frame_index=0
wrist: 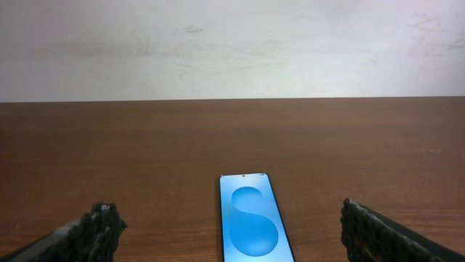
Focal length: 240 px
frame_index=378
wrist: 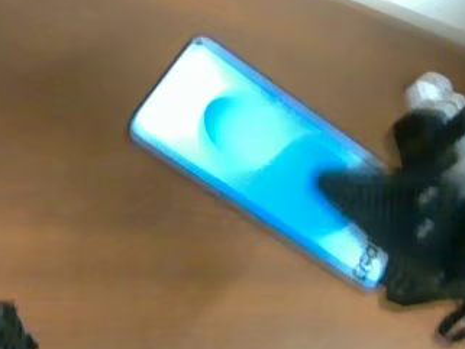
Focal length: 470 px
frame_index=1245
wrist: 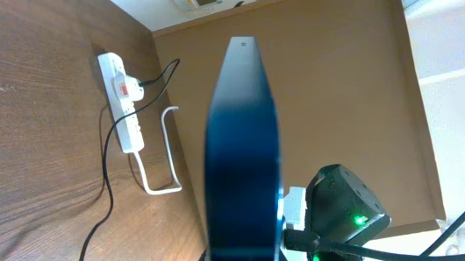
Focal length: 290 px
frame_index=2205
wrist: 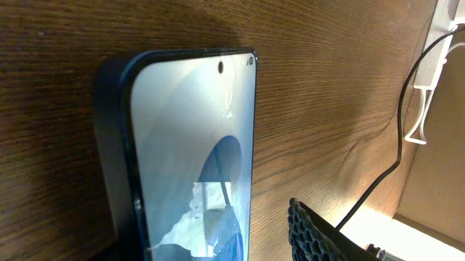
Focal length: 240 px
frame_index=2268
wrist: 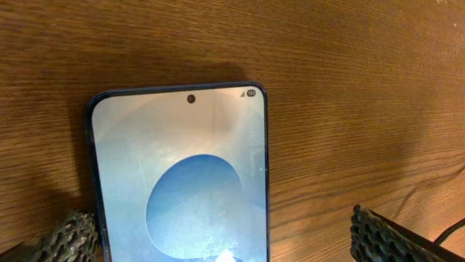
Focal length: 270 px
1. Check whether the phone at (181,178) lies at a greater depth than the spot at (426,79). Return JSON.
{"estimate": false}
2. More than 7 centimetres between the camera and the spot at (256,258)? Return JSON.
{"estimate": true}
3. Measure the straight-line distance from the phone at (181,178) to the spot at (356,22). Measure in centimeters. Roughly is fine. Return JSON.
{"estimate_cm": 15}
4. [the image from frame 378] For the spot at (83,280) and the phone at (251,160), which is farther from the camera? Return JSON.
{"estimate": "spot at (83,280)"}
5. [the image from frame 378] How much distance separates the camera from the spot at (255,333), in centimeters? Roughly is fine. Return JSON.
{"estimate_cm": 45}
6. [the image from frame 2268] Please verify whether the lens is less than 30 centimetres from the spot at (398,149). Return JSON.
{"estimate": true}
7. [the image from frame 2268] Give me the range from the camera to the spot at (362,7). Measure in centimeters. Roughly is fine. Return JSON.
{"estimate_cm": 17}
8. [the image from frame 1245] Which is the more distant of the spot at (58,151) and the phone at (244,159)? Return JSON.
{"estimate": "spot at (58,151)"}
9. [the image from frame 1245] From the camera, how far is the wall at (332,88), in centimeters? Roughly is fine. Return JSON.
{"estimate_cm": 92}
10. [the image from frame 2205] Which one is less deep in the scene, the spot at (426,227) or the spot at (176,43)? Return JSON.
{"estimate": "spot at (176,43)"}
